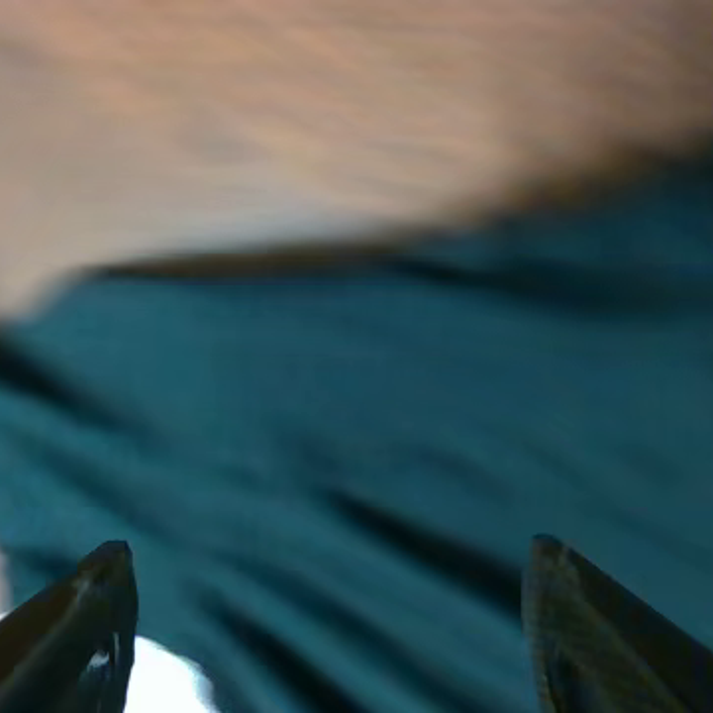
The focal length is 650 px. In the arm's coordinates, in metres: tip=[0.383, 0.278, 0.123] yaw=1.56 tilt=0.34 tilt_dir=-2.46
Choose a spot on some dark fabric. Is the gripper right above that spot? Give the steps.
Dark fabric: pixel (644, 375)
Spot straight below the gripper: (411, 394)
Error right in the image: about 0.074 m
Error up in the image: about 0.011 m
Image right, in the arm's axes = (cos(yaw), sin(yaw)) = (cos(1.56), sin(1.56)) = (0.011, 1.000)
Image up, in the arm's axes = (-sin(yaw), cos(yaw)) = (-1.000, 0.011)
Move = error right * image right + error up * image up = 0.074 * (0.011, 1.000) + 0.011 * (-1.000, 0.011) = (-0.010, 0.074) m
Goal = tip + move = (0.383, 0.278) + (-0.010, 0.074) = (0.373, 0.352) m
Length of the move = sqrt((-0.010)^2 + 0.074^2) = 0.075 m
Lined up (within 0.02 m)? 0.075 >= 0.02, so no
